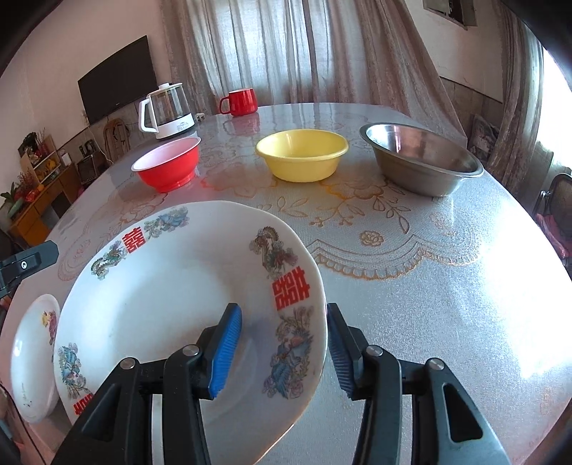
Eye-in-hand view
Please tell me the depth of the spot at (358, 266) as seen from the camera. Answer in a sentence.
That's 0.164 m.
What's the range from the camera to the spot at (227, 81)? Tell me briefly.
1.338 m.
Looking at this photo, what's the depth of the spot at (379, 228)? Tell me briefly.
Roughly 0.192 m.
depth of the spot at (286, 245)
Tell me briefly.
0.129 m from the camera.
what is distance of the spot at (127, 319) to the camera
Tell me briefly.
Close to 0.136 m.
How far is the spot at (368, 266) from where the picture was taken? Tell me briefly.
About 0.163 m from the camera.
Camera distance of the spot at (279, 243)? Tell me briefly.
Roughly 0.133 m.
